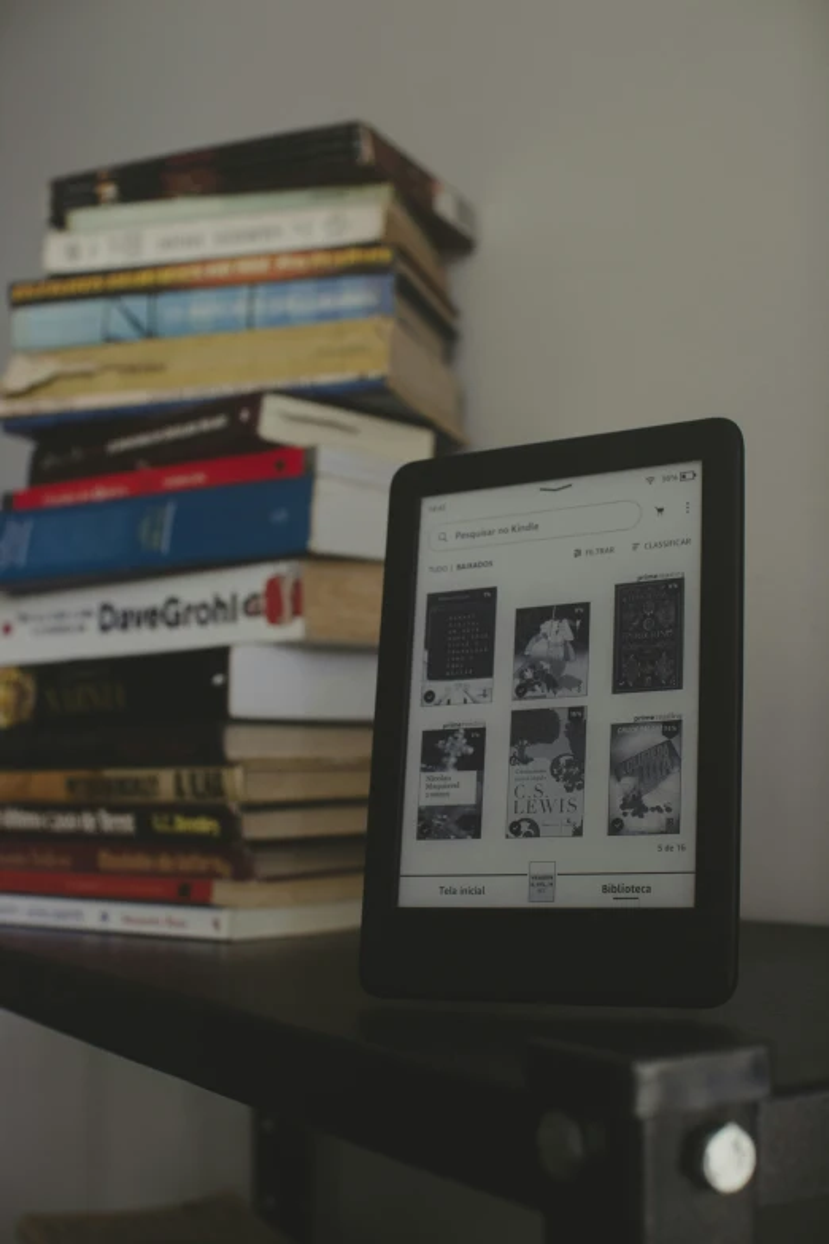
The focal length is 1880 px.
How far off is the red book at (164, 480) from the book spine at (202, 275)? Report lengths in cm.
9.3cm
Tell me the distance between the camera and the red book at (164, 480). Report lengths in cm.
75.1cm
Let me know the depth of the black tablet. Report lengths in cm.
55.5cm
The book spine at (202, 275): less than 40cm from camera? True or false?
false
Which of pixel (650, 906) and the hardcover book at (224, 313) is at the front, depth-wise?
pixel (650, 906)
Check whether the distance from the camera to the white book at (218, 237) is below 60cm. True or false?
false
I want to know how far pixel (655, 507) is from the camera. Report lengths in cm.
55.9cm
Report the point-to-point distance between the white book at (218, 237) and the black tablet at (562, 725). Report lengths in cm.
32.4cm
